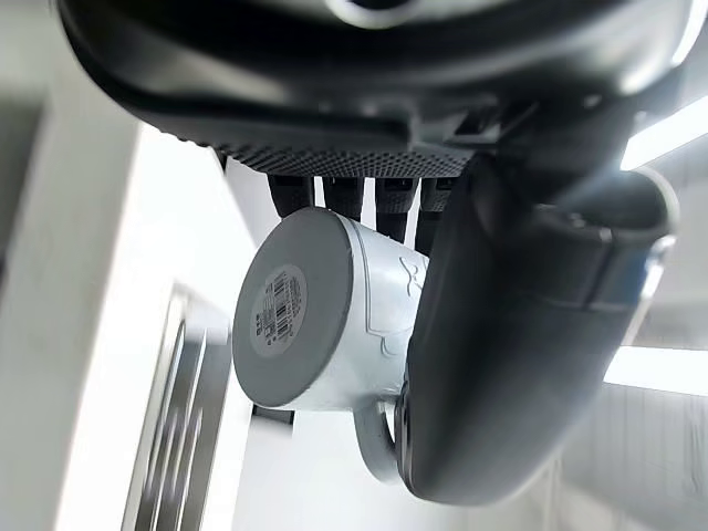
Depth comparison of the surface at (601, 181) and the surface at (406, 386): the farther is the surface at (406, 386).
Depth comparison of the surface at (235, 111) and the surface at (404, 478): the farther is the surface at (404, 478).
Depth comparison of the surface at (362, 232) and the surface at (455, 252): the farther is the surface at (362, 232).
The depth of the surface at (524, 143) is 49 millimeters.
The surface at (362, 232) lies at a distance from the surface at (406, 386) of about 47 millimeters.
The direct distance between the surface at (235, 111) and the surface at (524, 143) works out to 43 millimeters.
